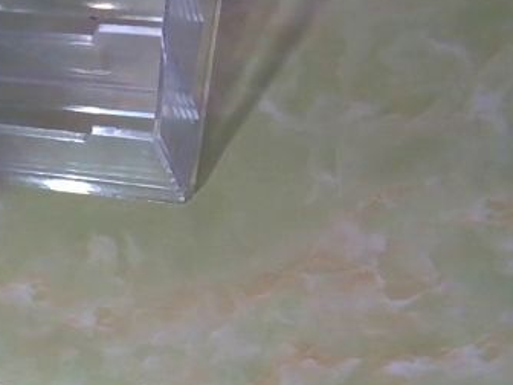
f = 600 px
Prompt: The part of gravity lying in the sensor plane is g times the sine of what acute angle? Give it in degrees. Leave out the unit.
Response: 10

